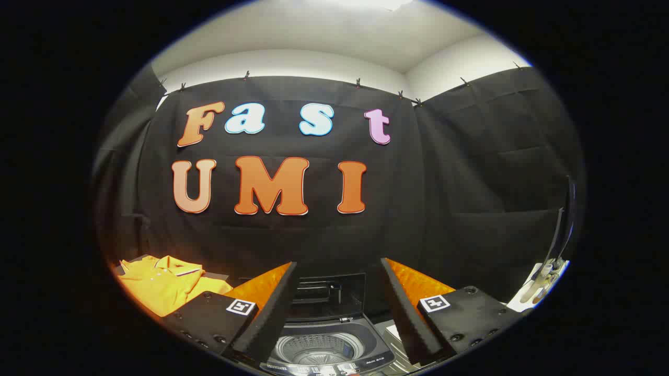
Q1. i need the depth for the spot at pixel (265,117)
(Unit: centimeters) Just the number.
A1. 80.0

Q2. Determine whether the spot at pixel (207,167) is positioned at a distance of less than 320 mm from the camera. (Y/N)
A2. N

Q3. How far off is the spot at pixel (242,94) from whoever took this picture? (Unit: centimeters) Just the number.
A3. 74.7

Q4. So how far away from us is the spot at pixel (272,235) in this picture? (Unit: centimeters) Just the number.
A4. 77.7

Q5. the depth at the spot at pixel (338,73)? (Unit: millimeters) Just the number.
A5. 1054

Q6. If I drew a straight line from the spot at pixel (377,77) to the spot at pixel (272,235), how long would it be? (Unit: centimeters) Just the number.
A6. 169.9

